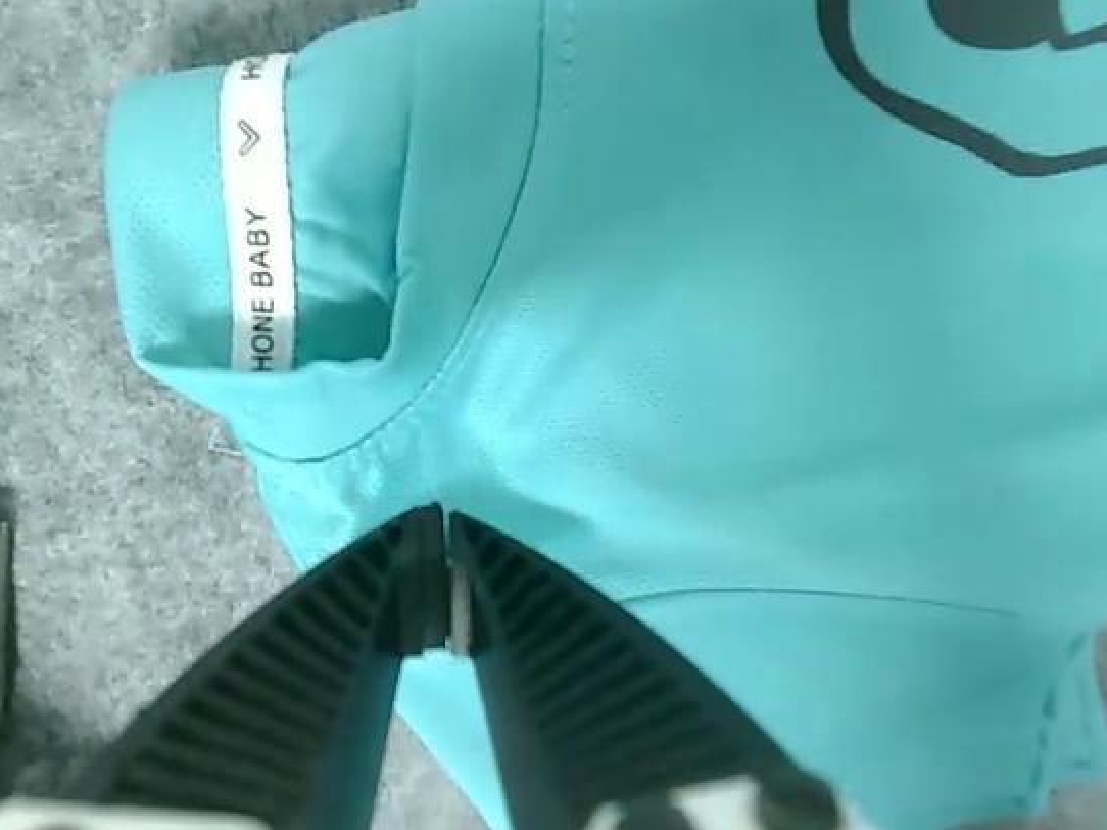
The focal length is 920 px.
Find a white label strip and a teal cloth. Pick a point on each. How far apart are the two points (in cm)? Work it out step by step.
White label strip: pixel (258, 211), depth ≈ 14.4 cm
Teal cloth: pixel (768, 334), depth ≈ 15.5 cm
Gap in the image plane ≈ 8.5 cm
Depth gap = 15.5 - 14.4 = 1.1 cm
Total distance = √(gap in the image plane² + depth gap²) = √(8.5² + 1.1²) = 8.6 cm
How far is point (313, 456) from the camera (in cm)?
15.1
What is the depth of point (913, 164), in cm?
14.9
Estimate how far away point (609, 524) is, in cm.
16.5
